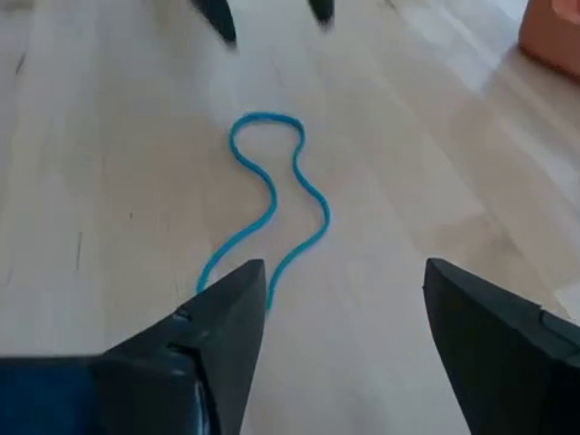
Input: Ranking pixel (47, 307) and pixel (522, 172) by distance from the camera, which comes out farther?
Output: pixel (522, 172)
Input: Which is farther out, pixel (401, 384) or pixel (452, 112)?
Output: pixel (452, 112)
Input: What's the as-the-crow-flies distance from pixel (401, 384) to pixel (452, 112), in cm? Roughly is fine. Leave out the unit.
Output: 18
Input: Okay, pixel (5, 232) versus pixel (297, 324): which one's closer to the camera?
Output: pixel (297, 324)
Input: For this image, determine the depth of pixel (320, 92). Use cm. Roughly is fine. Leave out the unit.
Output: 27
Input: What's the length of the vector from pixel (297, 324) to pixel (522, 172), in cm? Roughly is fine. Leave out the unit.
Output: 16
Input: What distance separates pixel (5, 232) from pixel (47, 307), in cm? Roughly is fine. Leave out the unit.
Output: 5
